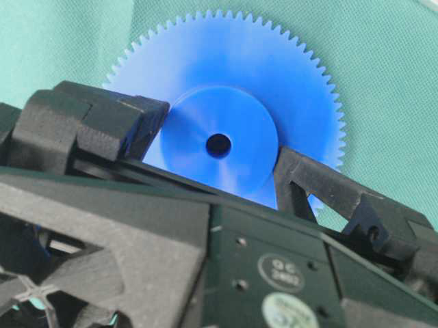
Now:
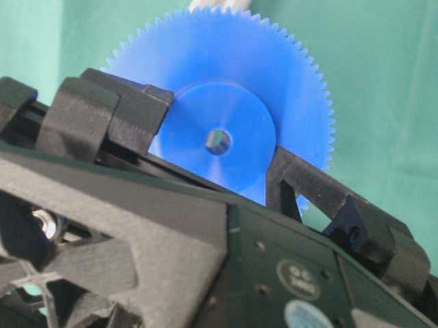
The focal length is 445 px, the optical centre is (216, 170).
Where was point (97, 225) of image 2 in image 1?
moved
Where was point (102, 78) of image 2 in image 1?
moved
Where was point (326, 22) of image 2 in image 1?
out of view
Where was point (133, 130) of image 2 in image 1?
moved
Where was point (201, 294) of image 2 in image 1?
moved
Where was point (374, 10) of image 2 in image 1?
out of view
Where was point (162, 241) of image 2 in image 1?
moved
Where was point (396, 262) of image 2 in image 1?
moved
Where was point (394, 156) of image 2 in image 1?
out of view
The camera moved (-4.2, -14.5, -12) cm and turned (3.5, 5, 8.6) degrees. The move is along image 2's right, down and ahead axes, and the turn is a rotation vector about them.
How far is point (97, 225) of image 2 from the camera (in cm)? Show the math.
Same point in image 1: it moved, so can't triangulate
Estimated depth: about 9.2 cm
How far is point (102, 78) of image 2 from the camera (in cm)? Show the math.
Same point in image 1: it moved, so can't triangulate
Estimated depth: about 13.6 cm
